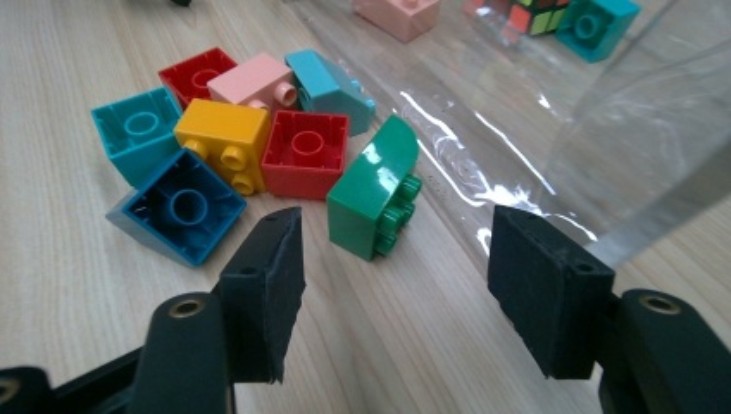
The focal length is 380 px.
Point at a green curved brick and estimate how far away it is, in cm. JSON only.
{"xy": [371, 195], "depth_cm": 12.8}
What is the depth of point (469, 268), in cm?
15.0
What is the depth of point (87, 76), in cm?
20.1
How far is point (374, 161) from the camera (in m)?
0.136
